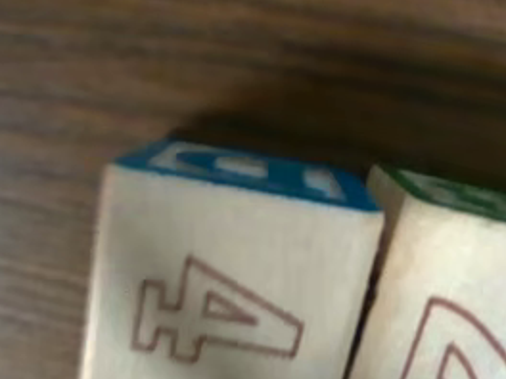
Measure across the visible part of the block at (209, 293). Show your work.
Physical size ≈ 2.9 cm
Edge pixels: (93, 272), (357, 321)
Apparent size = √((357 − 93)² + (321 − 272)²) = 269 px
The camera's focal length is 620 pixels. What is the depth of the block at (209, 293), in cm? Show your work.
Distance from the camera = focal length × physical size / apparent size = 620 × 2.9 / 269 = 6.7 cm
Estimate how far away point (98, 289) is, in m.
0.069
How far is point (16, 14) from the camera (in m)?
0.091
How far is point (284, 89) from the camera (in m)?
0.089
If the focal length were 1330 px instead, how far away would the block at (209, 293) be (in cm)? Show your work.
Distance from the camera = focal length × physical size / apparent size = 1330 × 2.9 / 269 = 14.3 cm
